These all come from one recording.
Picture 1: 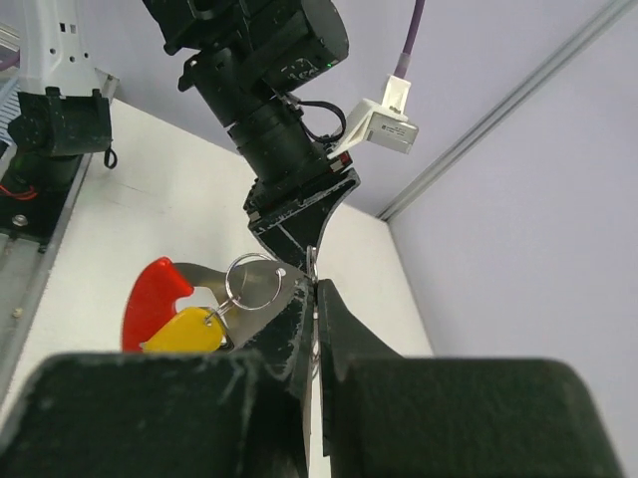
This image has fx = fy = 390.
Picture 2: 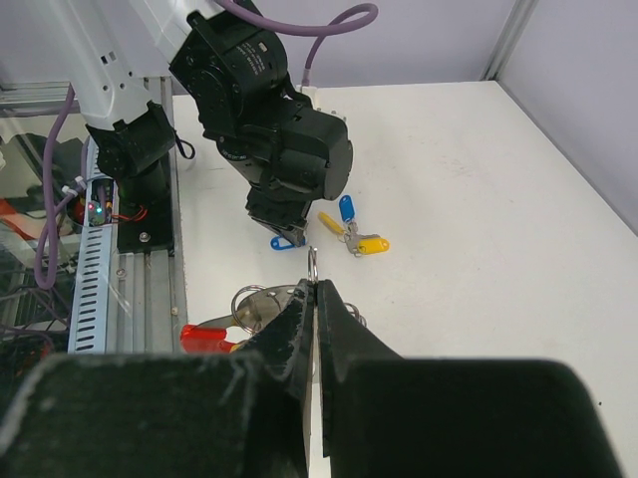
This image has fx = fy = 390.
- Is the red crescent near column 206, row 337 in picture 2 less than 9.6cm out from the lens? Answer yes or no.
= No
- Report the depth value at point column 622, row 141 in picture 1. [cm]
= 67.4
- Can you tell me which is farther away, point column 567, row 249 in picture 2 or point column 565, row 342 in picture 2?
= point column 567, row 249 in picture 2
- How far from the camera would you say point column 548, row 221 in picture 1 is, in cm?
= 73.7
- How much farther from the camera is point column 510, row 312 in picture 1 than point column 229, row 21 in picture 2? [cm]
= 45.3
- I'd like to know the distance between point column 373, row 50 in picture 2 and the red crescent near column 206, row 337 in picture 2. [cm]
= 78.8
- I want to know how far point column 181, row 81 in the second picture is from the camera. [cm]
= 30.8
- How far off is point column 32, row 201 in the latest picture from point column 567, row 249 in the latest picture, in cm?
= 107.8
